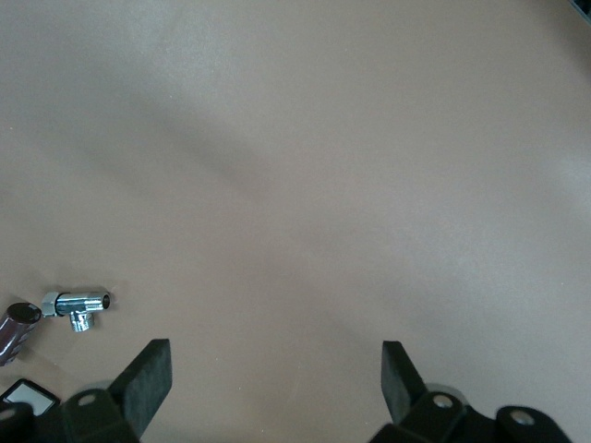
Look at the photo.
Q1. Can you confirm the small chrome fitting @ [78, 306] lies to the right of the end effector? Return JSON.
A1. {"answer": false}

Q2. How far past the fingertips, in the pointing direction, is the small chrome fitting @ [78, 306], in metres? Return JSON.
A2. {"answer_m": 0.182}

